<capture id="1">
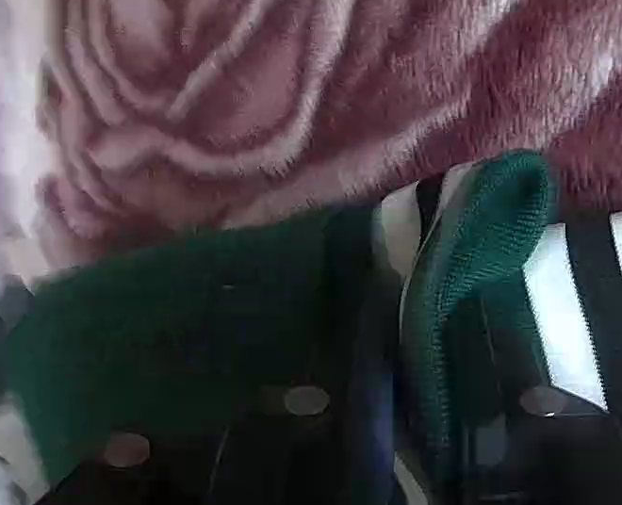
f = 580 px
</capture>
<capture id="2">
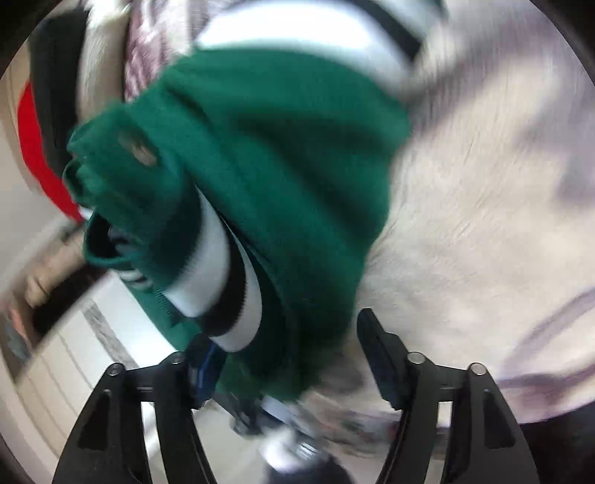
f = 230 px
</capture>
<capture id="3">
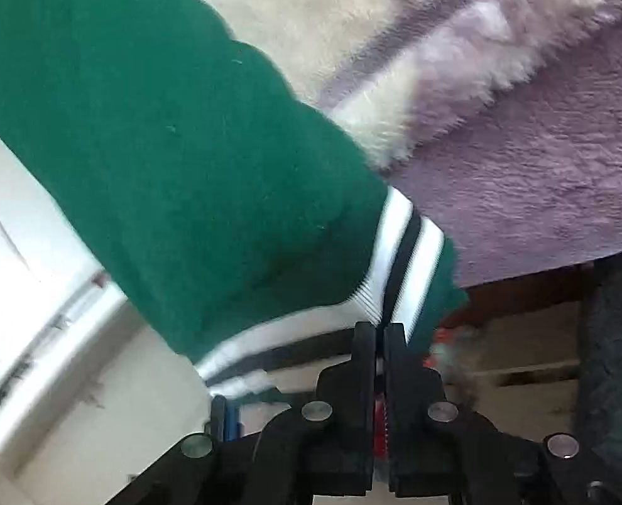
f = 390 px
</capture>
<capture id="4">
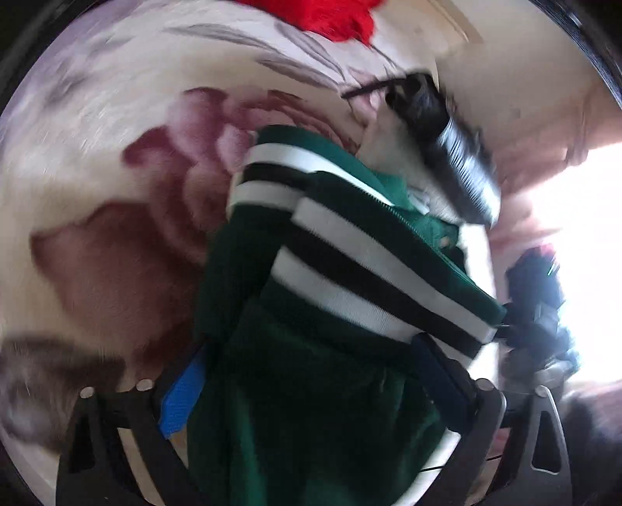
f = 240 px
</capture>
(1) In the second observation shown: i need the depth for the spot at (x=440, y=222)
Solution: 7.4 cm.
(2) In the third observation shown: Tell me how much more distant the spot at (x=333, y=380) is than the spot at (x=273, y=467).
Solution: 2.9 cm.
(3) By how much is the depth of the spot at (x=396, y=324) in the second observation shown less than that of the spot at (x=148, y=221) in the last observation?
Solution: 3.9 cm.
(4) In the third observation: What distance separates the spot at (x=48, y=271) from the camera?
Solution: 128.7 cm.
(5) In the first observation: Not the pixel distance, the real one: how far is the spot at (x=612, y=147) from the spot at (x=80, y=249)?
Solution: 37.3 cm.
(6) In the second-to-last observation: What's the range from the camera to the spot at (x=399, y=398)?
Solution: 8.6 cm.
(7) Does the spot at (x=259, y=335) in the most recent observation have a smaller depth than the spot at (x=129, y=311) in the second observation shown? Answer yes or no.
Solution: Yes.
